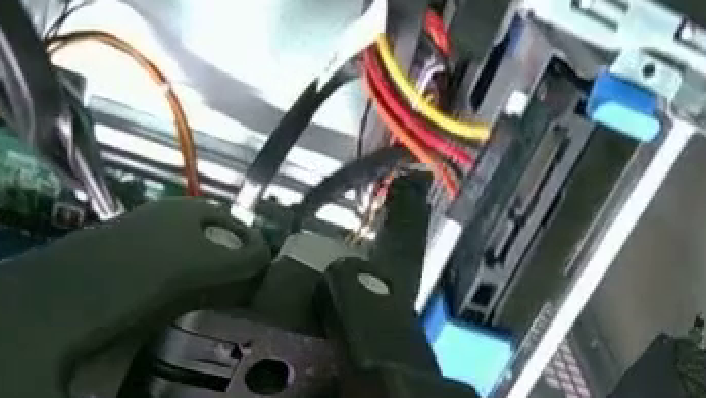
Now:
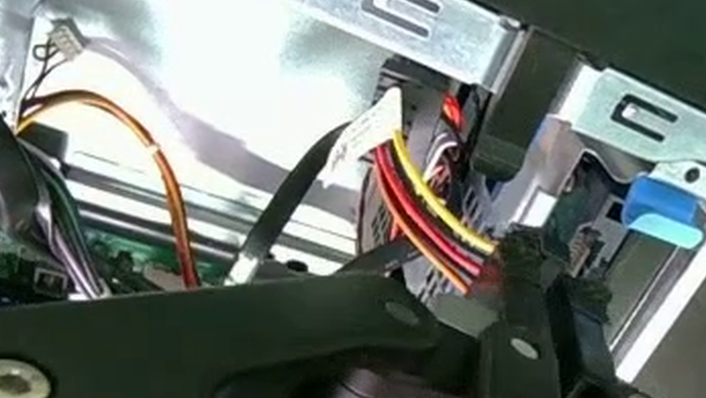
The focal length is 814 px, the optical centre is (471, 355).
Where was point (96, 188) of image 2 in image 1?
[112, 129]
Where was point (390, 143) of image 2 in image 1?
[375, 47]
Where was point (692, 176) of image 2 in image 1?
[649, 72]
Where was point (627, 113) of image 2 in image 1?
[584, 2]
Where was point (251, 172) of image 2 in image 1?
[255, 116]
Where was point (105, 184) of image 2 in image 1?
[120, 126]
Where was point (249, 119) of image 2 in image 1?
[256, 65]
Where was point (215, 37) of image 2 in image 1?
out of view
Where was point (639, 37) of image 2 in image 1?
out of view
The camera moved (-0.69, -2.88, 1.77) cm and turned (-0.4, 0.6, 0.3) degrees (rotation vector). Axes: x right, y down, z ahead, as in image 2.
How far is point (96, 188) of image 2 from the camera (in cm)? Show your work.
In image 1: (112, 129)
Lens distortion: small
Without the rotation = (112, 129) rotated by (0.4, -0.6, -0.3) degrees = (100, 124)
Disparity in y = 124 - 188 = -64 px
Pixels from centre = 124 - 355 = -231 px
Depth = (focal length × move down - pixels from centre × move ahead) / disparity = (814 × (-2.88) - (-231) × 1.77) / (-64) = (-2344.32 - (-408.87)) / (-64) = -1935.45 / (-64) = 30.2 cm
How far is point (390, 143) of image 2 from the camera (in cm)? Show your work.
In image 1: (375, 47)
Lens distortion: small
Without the rotation = (375, 47) rotated by (0.4, -0.6, -0.3) degrees = (364, 41)
Disparity in y = 41 - 143 = -102 px
Pixels from centre = 41 - 355 = -314 px
Depth = (focal length × move down - pixels from centre × move ahead) / disparity = (814 × (-2.88) - (-314) × 1.77) / (-102) = (-2344.32 - (-555.78)) / (-102) = -1788.54 / (-102) = 17.5 cm
